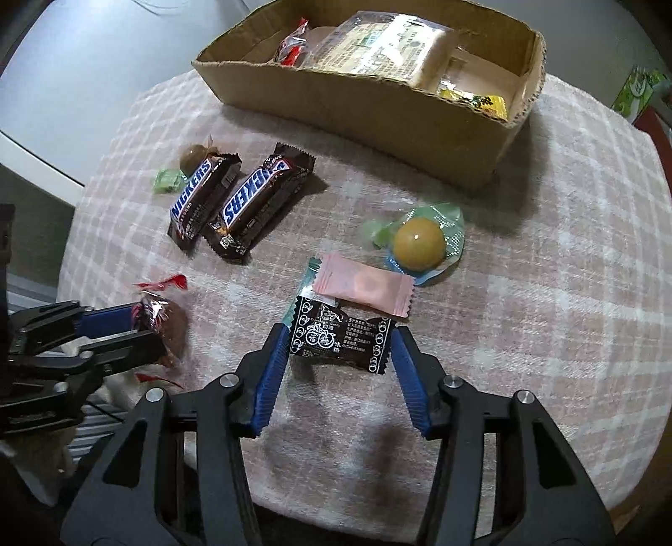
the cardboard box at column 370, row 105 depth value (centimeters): 11.1
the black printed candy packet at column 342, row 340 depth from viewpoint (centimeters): 11.9
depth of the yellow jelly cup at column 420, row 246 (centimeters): 12.0
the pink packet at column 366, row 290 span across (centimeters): 2.0
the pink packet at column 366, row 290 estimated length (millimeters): 50
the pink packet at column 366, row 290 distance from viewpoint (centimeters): 12.5
